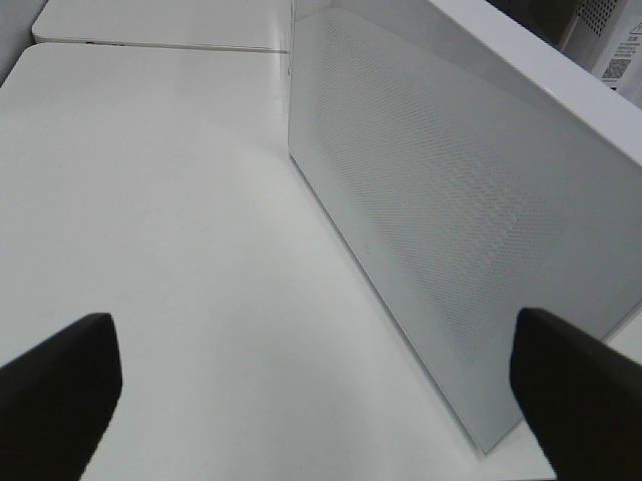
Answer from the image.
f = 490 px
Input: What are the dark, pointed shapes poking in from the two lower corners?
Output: They look like the fingers of the gripper that carries the camera.
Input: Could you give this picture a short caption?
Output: Grey dotted panel on a bare white surface
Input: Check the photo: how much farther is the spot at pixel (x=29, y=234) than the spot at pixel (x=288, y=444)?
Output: 102 millimeters
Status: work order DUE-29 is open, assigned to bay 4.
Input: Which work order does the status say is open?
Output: DUE-29
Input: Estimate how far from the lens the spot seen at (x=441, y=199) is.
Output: 305 millimeters
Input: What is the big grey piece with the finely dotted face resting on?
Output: It is resting on a smooth white surface.
